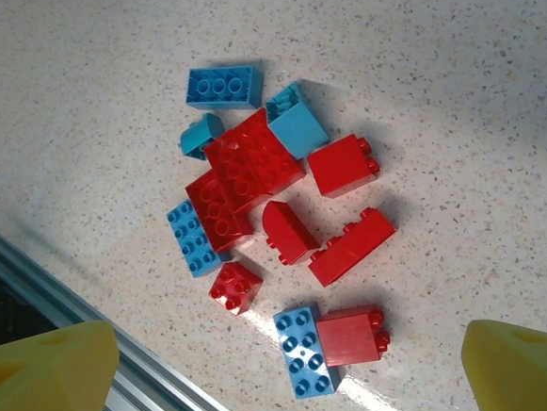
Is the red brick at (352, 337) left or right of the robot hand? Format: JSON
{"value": "right"}

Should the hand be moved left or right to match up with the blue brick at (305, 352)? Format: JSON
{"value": "right"}

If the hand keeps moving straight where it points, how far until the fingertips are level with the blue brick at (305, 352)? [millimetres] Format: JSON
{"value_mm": 127}

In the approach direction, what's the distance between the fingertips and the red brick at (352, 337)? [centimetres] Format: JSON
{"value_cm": 11.5}

